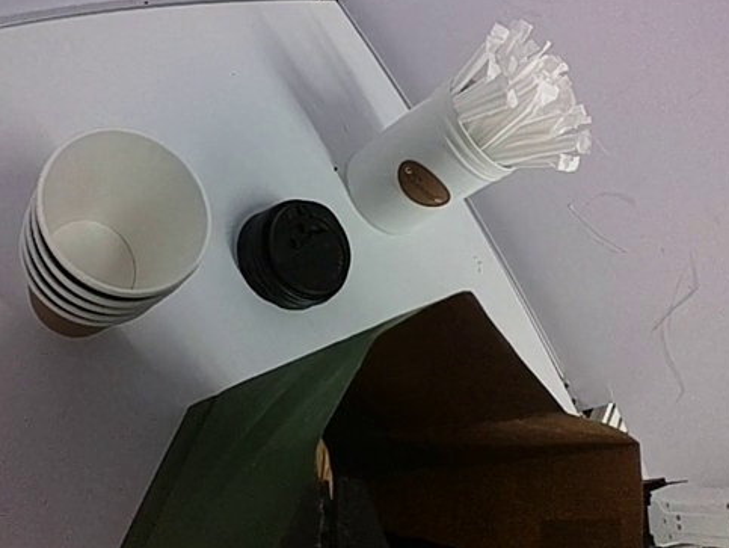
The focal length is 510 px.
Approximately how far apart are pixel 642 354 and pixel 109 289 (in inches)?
26.12

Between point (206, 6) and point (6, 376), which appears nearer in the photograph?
point (6, 376)

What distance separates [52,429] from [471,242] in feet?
1.692

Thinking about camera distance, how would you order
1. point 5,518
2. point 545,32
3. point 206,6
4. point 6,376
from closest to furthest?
point 5,518 → point 6,376 → point 206,6 → point 545,32

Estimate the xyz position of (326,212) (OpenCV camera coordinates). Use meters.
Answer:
(-0.032, -0.053, 0.435)

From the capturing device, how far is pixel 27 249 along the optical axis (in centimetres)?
21.2

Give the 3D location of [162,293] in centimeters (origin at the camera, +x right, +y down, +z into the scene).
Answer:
(-9.3, 1.0, 22.4)

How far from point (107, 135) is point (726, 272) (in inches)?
25.77

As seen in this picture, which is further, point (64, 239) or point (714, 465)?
point (714, 465)

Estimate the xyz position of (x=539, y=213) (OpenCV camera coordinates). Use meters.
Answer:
(0.232, -0.077, 0.651)

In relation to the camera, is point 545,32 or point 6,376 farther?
point 545,32

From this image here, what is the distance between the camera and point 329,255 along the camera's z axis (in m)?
0.429

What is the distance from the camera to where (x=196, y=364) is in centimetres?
36.3

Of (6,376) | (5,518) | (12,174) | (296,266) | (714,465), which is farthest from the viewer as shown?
(714,465)

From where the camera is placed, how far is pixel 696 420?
61.5cm

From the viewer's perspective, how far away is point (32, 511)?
0.251 meters

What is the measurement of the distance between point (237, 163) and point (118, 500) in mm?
303

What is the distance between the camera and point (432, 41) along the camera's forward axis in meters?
0.636

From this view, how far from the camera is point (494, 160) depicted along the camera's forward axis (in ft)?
1.427

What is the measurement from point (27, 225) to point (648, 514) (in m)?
0.604

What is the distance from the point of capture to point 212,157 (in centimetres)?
43.3

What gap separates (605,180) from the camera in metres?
0.582

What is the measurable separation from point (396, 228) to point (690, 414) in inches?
20.08
